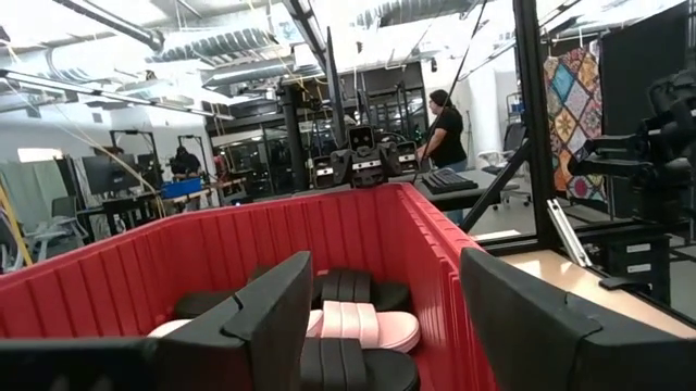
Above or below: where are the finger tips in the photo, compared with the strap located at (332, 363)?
Above.

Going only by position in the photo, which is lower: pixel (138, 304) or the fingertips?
Pixel (138, 304).

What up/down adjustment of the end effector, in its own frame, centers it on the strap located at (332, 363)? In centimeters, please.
Down 22.6 centimeters.

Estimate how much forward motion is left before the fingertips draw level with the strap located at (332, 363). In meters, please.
Around 0.184 meters.

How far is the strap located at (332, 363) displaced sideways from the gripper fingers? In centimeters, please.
Left 3.0 centimeters.

